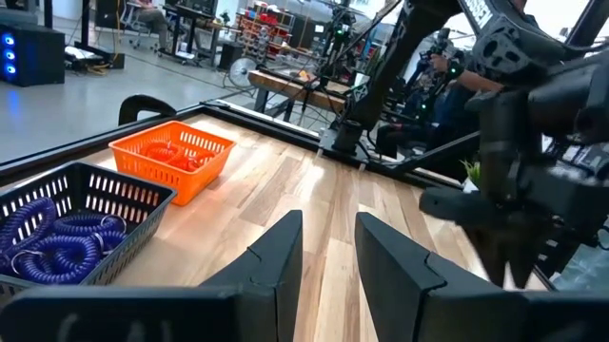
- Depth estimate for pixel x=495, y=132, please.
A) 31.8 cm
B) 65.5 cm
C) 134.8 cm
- A
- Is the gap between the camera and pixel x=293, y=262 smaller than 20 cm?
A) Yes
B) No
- A
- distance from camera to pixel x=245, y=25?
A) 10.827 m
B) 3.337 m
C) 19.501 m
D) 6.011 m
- B
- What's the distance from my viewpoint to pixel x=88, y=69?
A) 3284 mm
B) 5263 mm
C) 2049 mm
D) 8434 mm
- A
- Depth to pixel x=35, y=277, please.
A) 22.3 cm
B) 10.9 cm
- A
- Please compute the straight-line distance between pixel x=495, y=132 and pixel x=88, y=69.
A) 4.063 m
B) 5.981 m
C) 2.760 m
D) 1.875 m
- A
